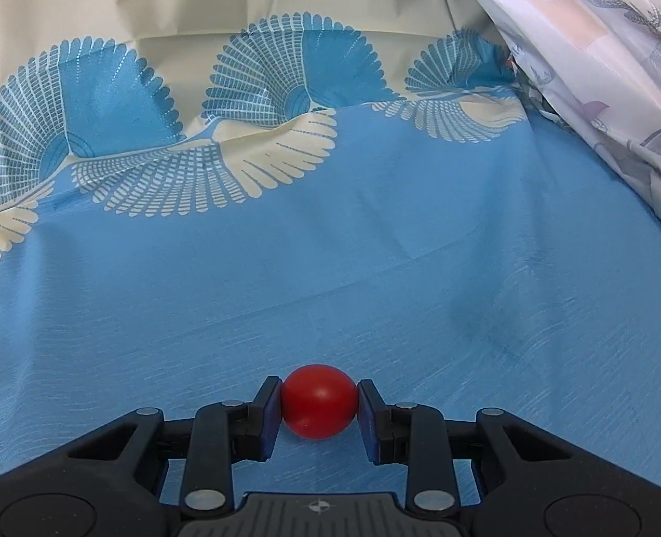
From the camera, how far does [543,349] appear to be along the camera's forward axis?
6.80 inches

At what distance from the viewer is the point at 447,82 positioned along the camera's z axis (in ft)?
1.75

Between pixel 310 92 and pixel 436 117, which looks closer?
pixel 436 117

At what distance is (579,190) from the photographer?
303 mm

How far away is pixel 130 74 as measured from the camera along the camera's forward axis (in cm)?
32.0

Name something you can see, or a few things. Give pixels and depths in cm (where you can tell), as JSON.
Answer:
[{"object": "pale patterned curtain", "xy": [637, 78]}, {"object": "small red tomato", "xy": [319, 407], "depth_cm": 11.8}]

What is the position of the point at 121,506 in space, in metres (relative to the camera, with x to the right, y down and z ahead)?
(-0.034, 0.038, 0.048)

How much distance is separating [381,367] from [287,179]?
0.18m

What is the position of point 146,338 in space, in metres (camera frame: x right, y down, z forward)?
(-0.097, 0.036, 0.186)

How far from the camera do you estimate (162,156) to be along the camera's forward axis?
0.33 metres

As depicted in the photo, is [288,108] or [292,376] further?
[288,108]

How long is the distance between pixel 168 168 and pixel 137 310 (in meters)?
0.17

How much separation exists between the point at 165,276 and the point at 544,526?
227 mm

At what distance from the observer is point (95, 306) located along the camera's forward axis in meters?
0.20

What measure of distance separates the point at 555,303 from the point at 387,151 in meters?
0.20

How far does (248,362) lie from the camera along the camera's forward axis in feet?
0.58

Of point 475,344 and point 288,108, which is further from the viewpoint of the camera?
point 288,108

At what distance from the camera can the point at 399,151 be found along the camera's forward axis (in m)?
0.34
